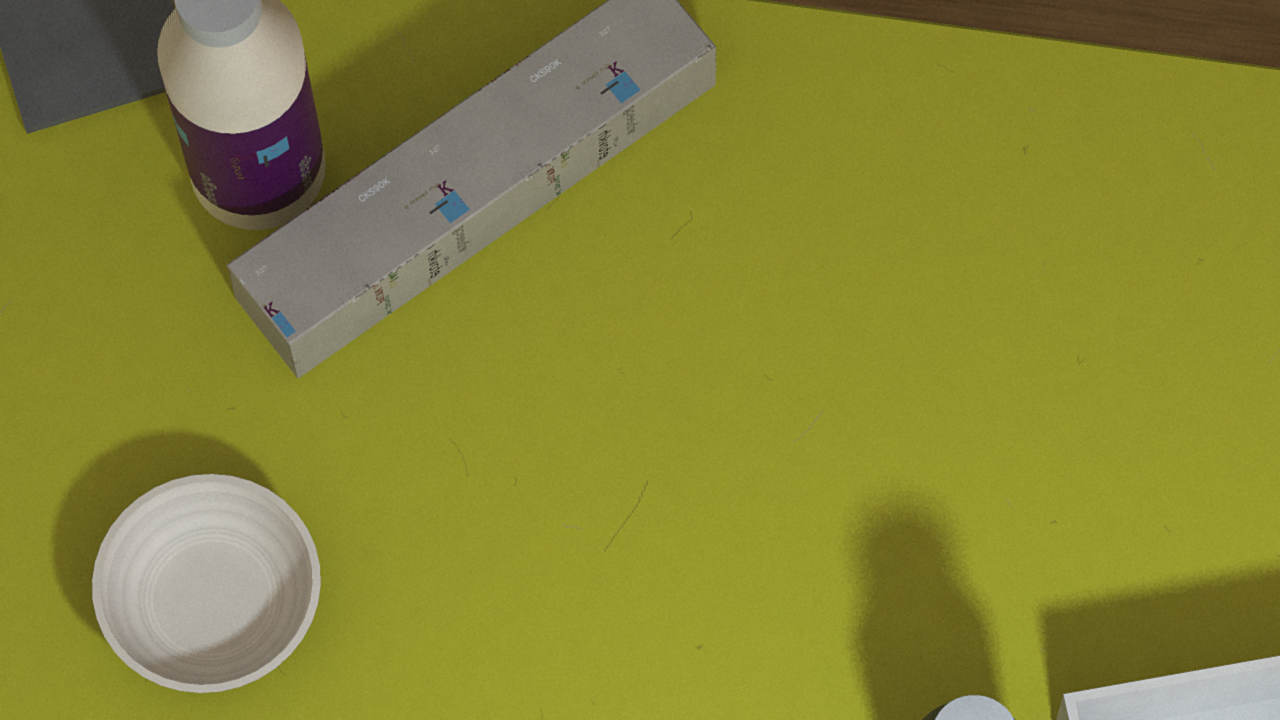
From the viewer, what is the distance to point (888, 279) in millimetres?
1688

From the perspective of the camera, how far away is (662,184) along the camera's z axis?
170.2cm

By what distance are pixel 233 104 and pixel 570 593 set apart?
22.3cm

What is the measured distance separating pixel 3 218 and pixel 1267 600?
0.502 m

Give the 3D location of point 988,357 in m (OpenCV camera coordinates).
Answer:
(0.132, -0.001, 1.676)

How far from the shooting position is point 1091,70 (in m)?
1.717

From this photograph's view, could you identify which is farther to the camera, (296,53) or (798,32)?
(798,32)

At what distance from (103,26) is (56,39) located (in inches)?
0.74

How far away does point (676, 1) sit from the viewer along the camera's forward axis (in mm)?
1687

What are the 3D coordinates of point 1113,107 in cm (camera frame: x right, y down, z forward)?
(18.3, -9.8, 171.1)

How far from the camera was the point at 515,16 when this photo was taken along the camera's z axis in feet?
5.667

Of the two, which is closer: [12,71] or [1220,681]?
[1220,681]

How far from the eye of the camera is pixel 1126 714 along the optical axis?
5.276 ft

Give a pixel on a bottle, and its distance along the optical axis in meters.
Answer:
(243, 109), 1.592 meters

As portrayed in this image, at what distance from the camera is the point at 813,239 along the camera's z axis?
1694mm

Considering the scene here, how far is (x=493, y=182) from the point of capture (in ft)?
5.452

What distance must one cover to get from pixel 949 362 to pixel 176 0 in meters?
0.330

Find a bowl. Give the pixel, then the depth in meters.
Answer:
(206,583), 1.644 meters
